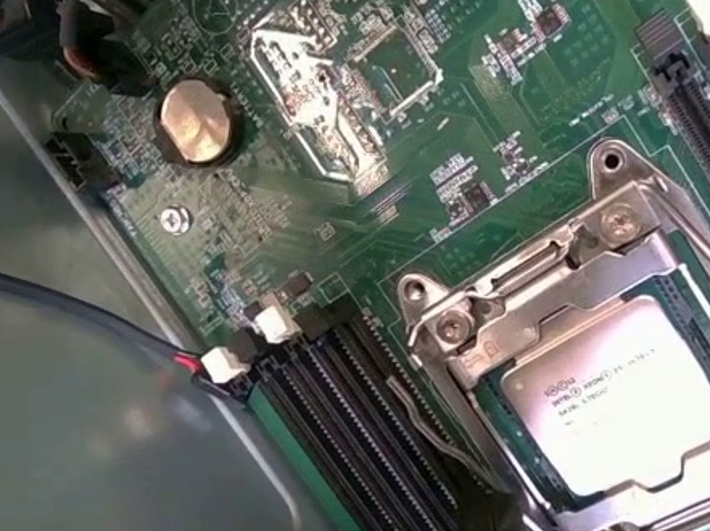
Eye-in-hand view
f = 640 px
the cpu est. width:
43 mm
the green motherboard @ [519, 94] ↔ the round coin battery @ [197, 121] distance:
81 mm
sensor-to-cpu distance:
149 mm
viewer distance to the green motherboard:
145 mm
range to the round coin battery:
160 mm
